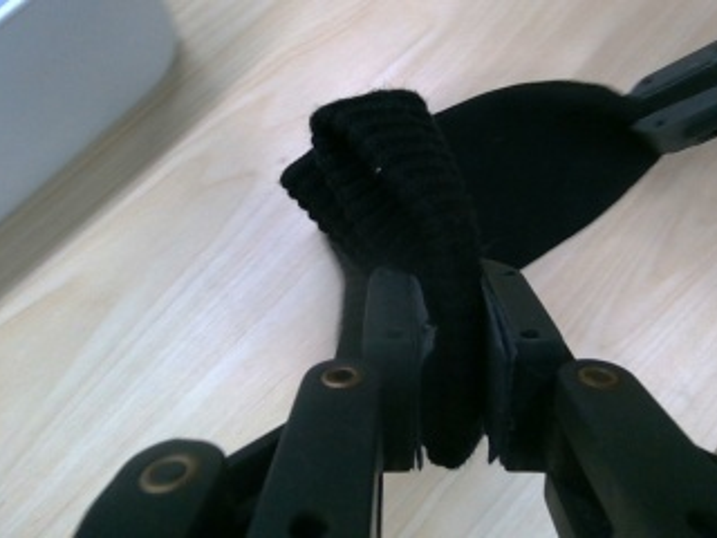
In this image, is the surface at (x=686, y=379) over 290 millimetres away from the camera? Return a boolean.
=> false
I want to know how far the surface at (x=570, y=252) is from the surface at (x=178, y=420).
=> approximately 188 millimetres
How long would a straight line from the surface at (x=305, y=350) to the surface at (x=686, y=379) be?
=> approximately 176 millimetres
Tell me how far into the scene the surface at (x=59, y=409) sits, measured from the camera.
=> approximately 206 millimetres
Distance of the surface at (x=59, y=409) relative to the surface at (x=444, y=489)?
=> approximately 163 millimetres
Depth reading at the surface at (x=599, y=189)?
=> approximately 219 millimetres
